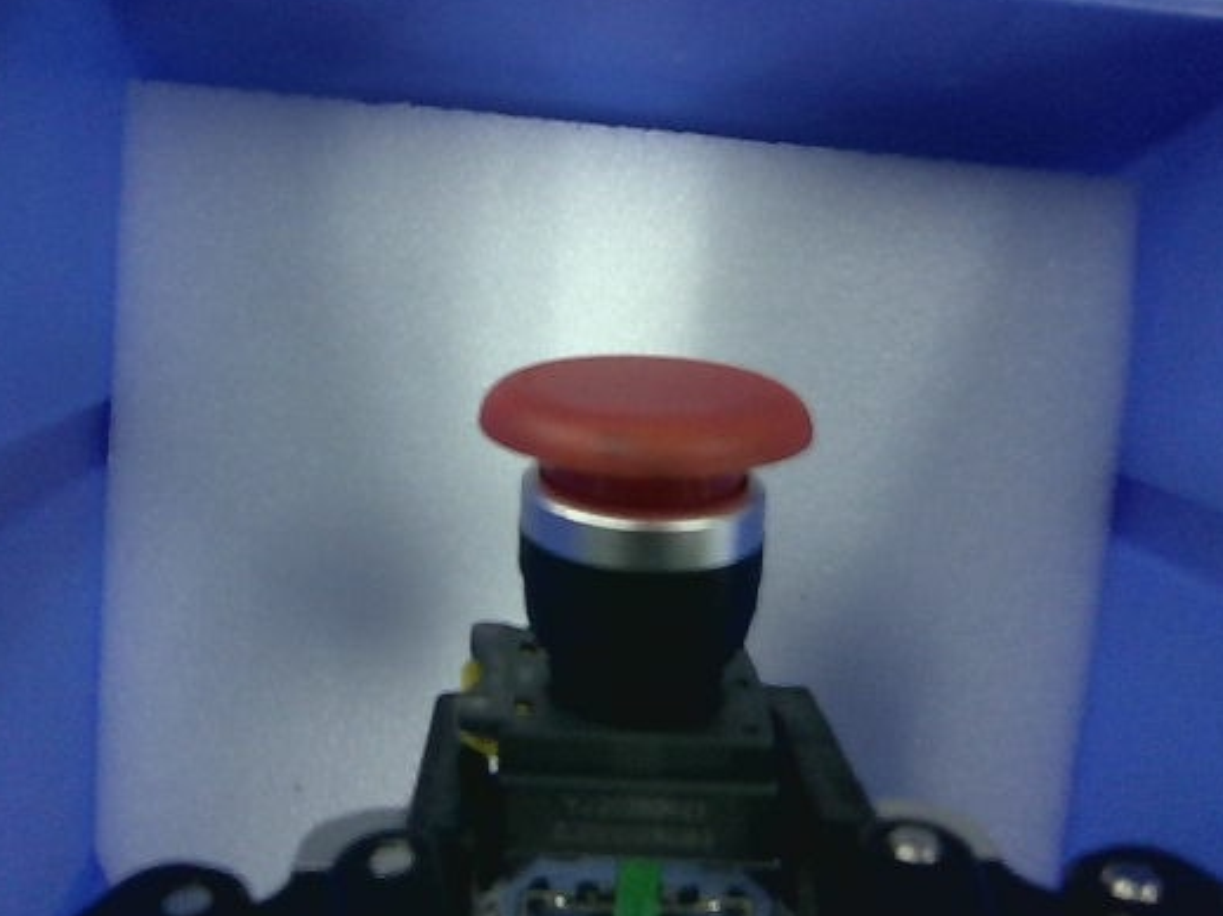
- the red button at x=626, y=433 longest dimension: 42 millimeters
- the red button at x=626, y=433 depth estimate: 133 millimeters
